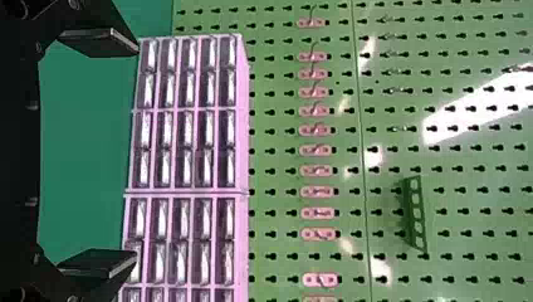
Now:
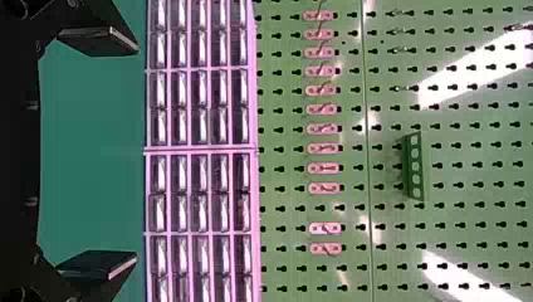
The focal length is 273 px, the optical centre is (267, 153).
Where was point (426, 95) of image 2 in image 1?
[425, 135]
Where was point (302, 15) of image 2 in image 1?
[295, 56]
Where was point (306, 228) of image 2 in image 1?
[298, 279]
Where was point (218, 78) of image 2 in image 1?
[204, 119]
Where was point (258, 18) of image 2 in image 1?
[251, 59]
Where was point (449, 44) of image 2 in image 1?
[446, 85]
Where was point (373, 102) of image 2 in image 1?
[370, 143]
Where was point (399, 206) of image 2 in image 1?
[401, 257]
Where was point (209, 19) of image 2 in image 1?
[199, 60]
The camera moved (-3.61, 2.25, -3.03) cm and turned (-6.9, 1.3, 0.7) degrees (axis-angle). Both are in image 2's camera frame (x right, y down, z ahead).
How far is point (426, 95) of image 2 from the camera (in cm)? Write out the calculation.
In image 1: (425, 135)
Lens distortion: small
Corrected for the turn = (425, 135) rotated by (6.9, -1.3, -0.7) degrees = (419, 100)
Disparity in x = 419 - 426 = -7 px, too small to triangulate
Estimated depth ~ 68.3 cm
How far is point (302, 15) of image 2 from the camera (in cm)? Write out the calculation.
In image 1: (295, 56)
Lens distortion: small
Corrected for the turn = (295, 56) rotated by (6.9, -1.3, -0.7) degrees = (289, 17)
Disparity in x = 289 - 302 = -13 px
Pixels from centre = 289 - 267 = 22 px
Depth = (focal length * move right - pixels from centre * move ahead) / disparity = (273 * (-3.61) - 22 * (-3.03)) / (-13) = (-985.53 - (-66.66)) / (-13) = -918.87 / (-13) = 70.7 cm
